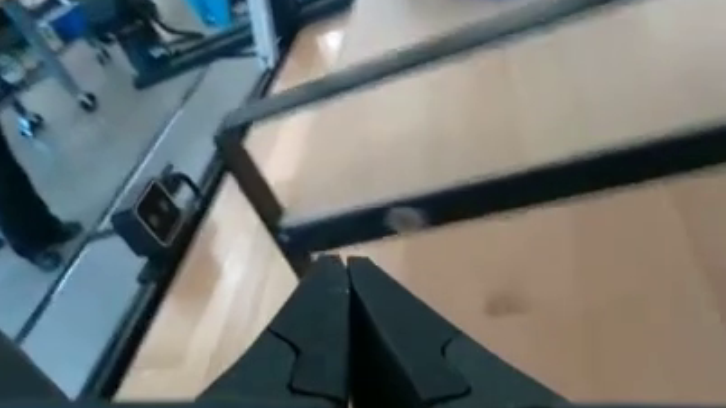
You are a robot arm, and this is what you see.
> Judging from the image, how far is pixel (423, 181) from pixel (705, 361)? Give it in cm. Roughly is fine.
The distance separating pixel (423, 181) and pixel (705, 361) is roughly 16 centimeters.
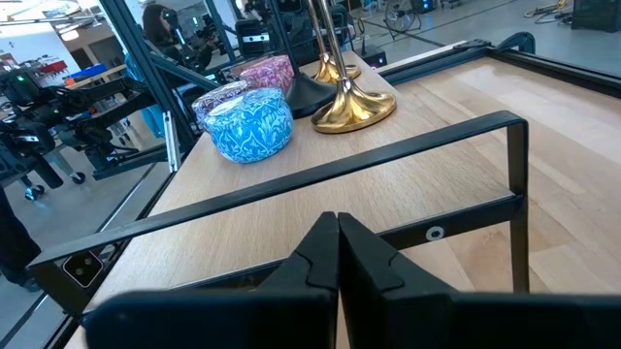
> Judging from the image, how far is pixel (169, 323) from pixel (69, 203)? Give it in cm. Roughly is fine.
The distance separating pixel (169, 323) and pixel (69, 203) is roughly 413 centimeters.
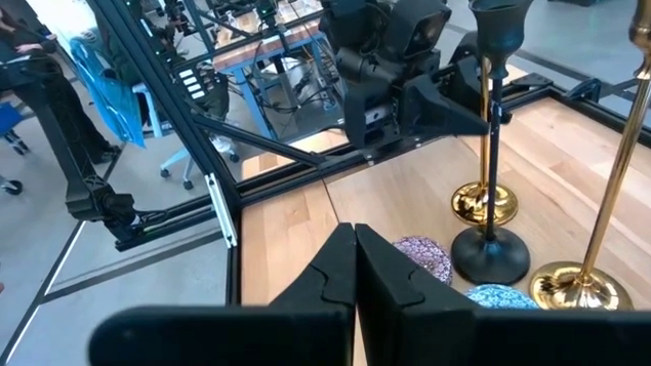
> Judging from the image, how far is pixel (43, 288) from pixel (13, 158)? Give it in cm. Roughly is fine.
The distance separating pixel (43, 288) and pixel (13, 158) is roughly 299 centimeters.
